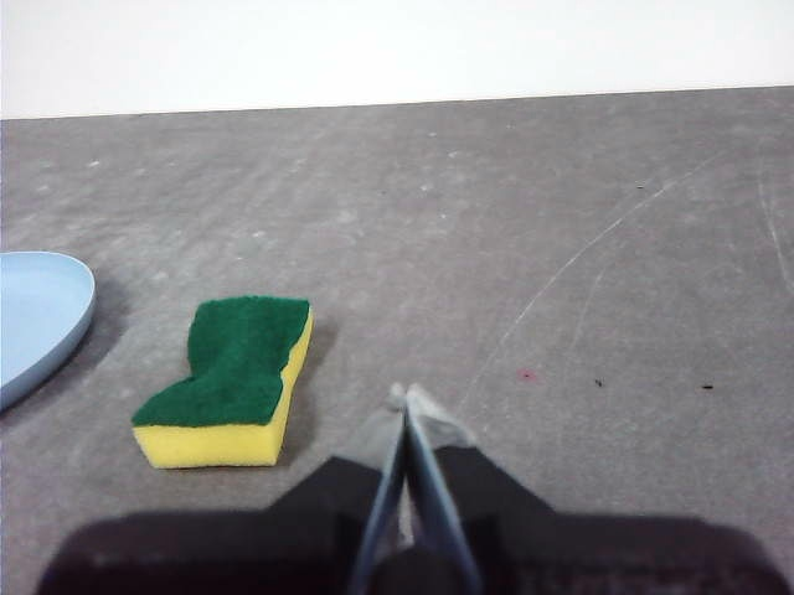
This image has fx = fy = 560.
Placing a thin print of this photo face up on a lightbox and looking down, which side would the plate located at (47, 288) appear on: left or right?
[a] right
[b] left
b
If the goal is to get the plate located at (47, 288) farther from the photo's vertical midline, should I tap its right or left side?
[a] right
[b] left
a
